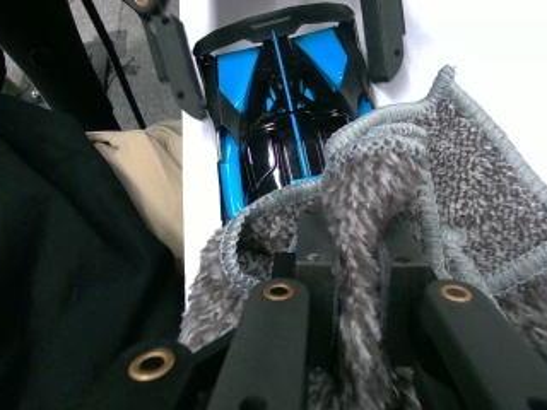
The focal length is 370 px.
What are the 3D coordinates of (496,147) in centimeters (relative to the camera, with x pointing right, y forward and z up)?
(8.8, 13.9, 2.3)

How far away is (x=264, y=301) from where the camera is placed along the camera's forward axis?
0.069 m

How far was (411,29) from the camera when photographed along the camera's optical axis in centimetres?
18.7

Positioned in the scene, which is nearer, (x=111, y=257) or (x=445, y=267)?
(x=445, y=267)

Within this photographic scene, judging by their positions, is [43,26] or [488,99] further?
[43,26]

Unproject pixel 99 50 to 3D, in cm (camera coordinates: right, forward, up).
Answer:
(-58.7, 131.7, 52.7)

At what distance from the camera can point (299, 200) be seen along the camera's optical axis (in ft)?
0.389

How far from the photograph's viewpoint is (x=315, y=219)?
9.5 cm

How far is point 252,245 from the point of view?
0.122m

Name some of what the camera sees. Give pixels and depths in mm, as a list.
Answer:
- car (282,110): 151 mm
- towel (474,197): 129 mm

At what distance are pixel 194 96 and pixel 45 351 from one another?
0.168m

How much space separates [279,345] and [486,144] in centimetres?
12.7

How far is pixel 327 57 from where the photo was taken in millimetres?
153

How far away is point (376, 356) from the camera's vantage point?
75 millimetres

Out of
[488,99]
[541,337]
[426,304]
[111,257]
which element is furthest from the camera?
[111,257]

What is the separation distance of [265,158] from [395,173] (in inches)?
2.69

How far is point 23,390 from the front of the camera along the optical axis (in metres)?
0.206
